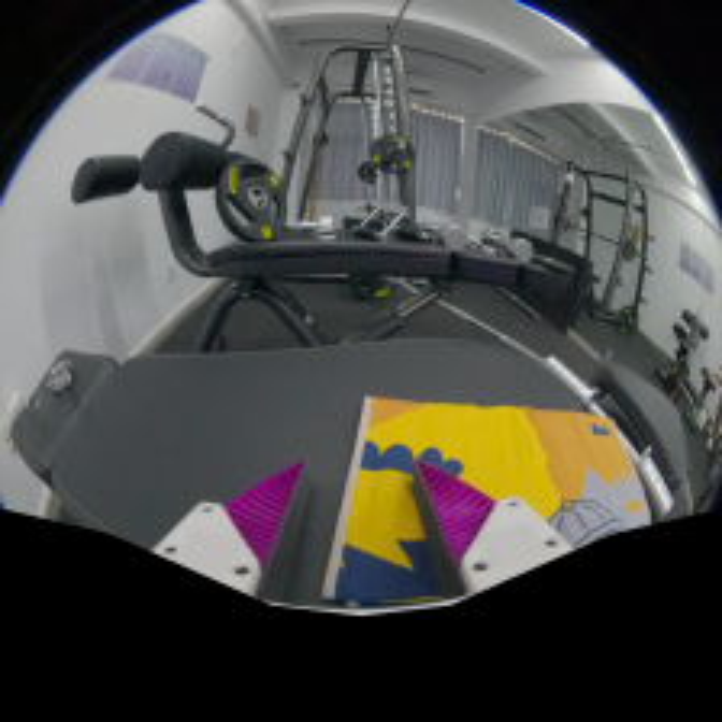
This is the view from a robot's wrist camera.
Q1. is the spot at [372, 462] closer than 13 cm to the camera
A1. No.

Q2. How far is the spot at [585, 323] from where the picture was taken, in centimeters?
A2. 239.8 cm, roughly.

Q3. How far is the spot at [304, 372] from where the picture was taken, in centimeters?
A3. It's 30.6 cm away.

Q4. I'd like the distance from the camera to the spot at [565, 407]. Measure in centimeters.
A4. Somewhere near 28.2 cm.

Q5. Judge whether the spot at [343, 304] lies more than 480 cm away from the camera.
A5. No.

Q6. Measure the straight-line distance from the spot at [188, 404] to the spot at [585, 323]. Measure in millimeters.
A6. That's roughly 3474 mm.

